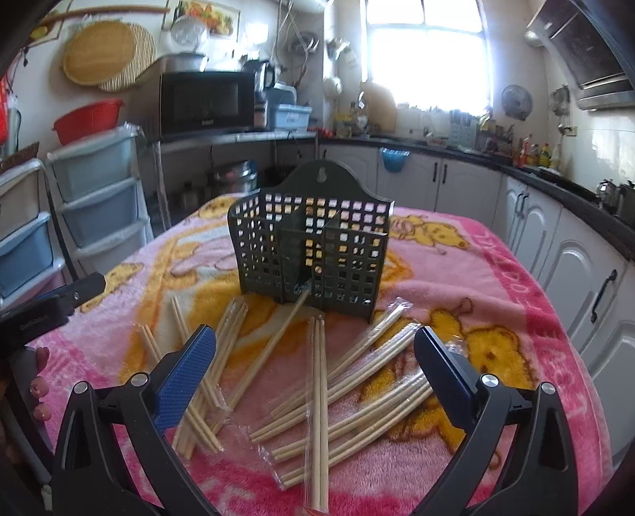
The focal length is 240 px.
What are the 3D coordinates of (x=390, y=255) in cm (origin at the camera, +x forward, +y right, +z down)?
(40.1, 12.8, -0.9)

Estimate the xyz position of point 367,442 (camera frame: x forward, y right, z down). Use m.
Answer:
(0.141, 0.039, 0.135)

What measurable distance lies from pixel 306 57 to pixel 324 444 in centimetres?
214.5

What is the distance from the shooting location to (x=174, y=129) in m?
0.670

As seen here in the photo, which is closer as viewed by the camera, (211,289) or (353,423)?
(353,423)

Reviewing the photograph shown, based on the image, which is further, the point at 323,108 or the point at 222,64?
the point at 323,108

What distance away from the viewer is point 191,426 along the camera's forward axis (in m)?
0.143

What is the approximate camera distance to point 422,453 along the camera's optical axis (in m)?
0.128

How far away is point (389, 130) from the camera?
177.1cm

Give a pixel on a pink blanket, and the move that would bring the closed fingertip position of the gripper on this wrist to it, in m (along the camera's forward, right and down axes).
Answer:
(496, 278), offset (0.205, 0.311, -0.007)

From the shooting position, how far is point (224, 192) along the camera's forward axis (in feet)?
3.412

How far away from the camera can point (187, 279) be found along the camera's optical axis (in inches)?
13.28

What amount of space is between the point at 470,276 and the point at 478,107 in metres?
1.982

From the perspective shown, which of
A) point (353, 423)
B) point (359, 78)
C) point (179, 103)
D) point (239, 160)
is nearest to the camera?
point (353, 423)

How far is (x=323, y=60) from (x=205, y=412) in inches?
85.72

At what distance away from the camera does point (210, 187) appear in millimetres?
1055

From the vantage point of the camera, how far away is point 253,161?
3.961ft

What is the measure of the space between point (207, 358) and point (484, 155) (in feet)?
5.891
